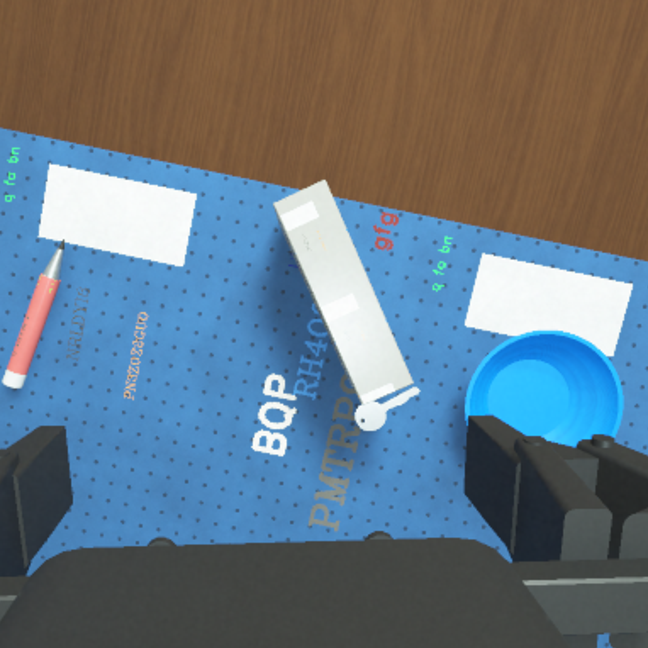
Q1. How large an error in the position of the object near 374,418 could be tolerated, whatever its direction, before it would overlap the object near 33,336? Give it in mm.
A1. 261

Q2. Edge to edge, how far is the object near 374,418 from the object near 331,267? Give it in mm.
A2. 23

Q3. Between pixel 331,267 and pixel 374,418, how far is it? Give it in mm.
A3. 161

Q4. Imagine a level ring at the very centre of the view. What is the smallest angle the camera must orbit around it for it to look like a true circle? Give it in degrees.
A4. 5

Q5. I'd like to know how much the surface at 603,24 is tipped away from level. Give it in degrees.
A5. 0

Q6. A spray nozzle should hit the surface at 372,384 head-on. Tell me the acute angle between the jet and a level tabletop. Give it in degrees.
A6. 90

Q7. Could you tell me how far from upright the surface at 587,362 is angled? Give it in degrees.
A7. 37

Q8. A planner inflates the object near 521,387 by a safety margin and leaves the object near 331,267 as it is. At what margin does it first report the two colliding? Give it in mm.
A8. 57

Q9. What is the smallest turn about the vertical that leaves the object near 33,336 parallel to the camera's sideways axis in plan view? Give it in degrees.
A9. 67

